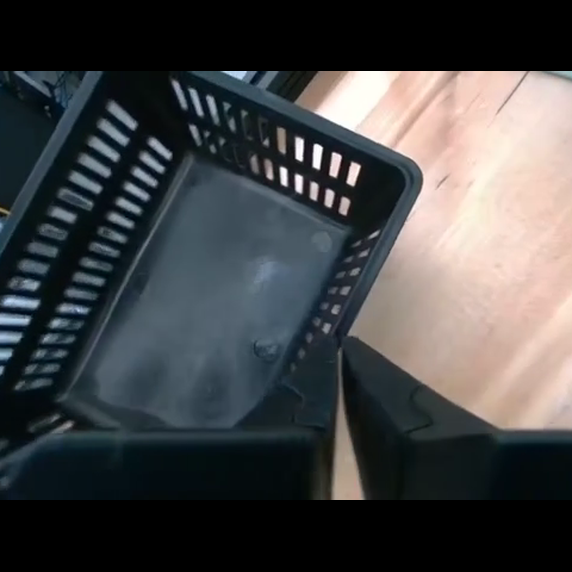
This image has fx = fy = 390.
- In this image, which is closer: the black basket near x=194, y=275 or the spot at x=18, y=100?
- The black basket near x=194, y=275
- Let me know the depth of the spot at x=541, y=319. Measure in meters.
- 0.124 meters
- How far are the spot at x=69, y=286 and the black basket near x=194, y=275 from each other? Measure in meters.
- 0.046 meters
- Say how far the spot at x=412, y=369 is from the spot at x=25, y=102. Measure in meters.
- 2.183 meters
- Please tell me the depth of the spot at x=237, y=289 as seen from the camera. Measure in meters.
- 0.162 meters
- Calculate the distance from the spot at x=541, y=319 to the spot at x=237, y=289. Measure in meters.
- 0.112 meters
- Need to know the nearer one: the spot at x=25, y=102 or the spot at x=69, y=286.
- The spot at x=69, y=286
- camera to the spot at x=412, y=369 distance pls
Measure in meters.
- 0.140 meters
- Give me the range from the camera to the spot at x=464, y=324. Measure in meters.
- 0.135 meters
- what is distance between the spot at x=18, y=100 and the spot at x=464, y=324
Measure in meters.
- 2.113 meters
